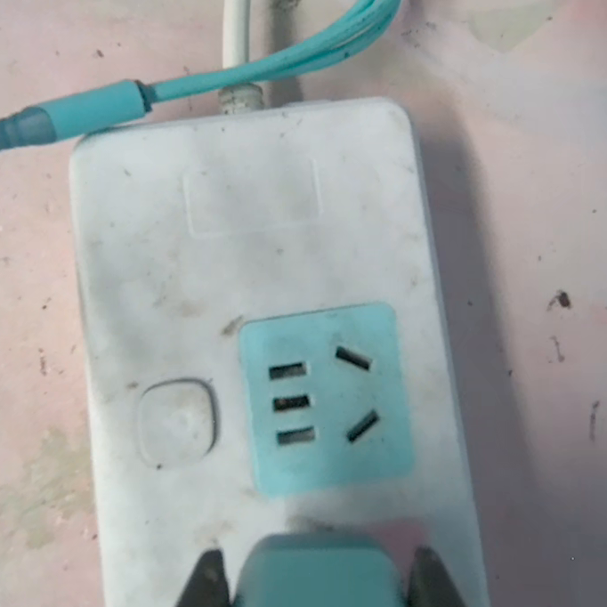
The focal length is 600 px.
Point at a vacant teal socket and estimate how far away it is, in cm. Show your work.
Pixel: (326, 397)
Edge pixels: (249, 410), (404, 388)
Size in the image = √((404 - 249)² + (410 - 388)²) = 157 px
Actual size ≈ 3.2 cm
Distance from the camera = focal length × actual size / size in the image = 600 × 3.2 / 157 = 12.2 cm
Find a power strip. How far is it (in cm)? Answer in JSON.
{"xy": [246, 252], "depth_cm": 12.5}
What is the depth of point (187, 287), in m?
0.12
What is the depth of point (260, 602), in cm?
7.9
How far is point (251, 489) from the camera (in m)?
0.12
